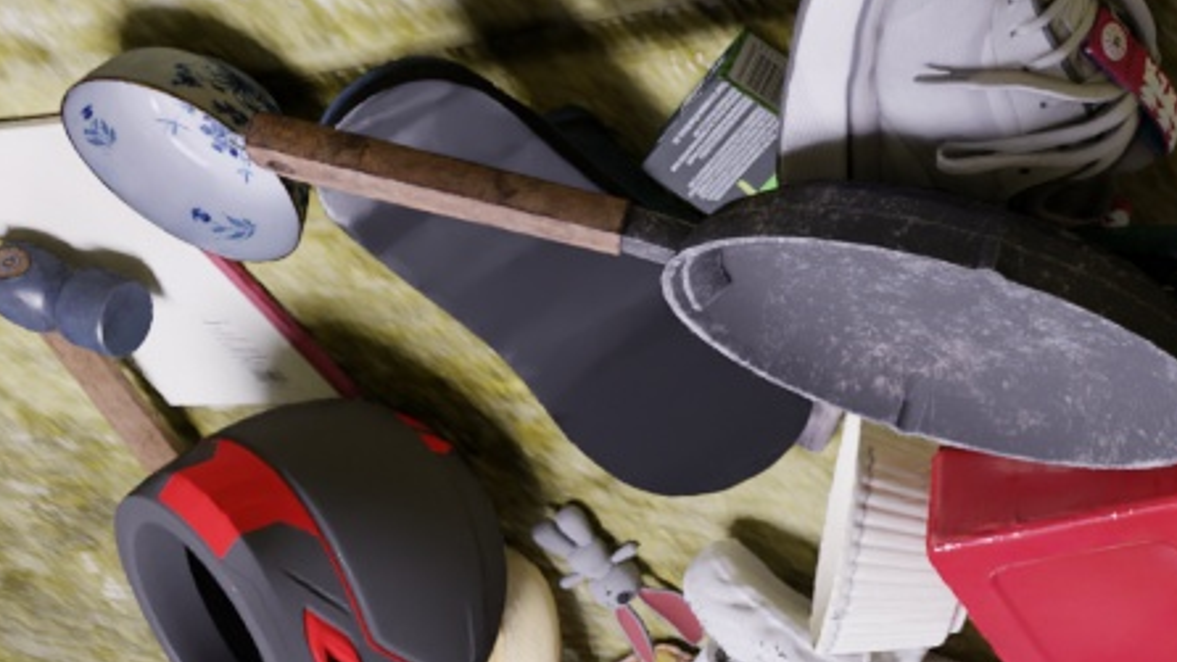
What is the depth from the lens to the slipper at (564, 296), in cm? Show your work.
Edges: (348, 86), (765, 471)
True size across the line of sight ≈ 23.4 cm
Size in pixels = √((765 - 348)² + (471 - 86)²) = 568 px
Focal length ≈ 2420 px
Distance from the camera = focal length · true size / size in pixels = 2420 · 23.4 / 568 = 99.7 cm
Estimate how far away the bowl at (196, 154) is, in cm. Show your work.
Edges: (75, 83), (295, 249)
True size across the line of sight ≈ 11.9 cm
Size in pixels = √((295 - 75)² + (249 - 83)²) = 276 px
Distance from the camera = focal length · true size / size in pixels = 2420 · 11.9 / 276 = 104.3 cm
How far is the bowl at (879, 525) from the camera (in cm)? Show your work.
Edges: (886, 427), (870, 658)
True size across the line of sight ≈ 10.2 cm
Size in pixels = √((886 - 870)² + (658 - 427)²) = 232 px
Distance from the camera = focal length · true size / size in pixels = 2420 · 10.2 / 232 = 106.4 cm
